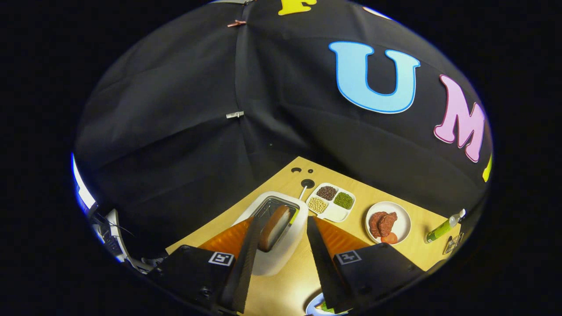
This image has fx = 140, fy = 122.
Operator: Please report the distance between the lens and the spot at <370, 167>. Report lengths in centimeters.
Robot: 54.7
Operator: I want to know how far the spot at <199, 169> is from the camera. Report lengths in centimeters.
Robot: 68.2
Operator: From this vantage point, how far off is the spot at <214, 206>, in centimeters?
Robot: 80.3
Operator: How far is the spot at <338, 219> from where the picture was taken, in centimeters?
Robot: 41.5
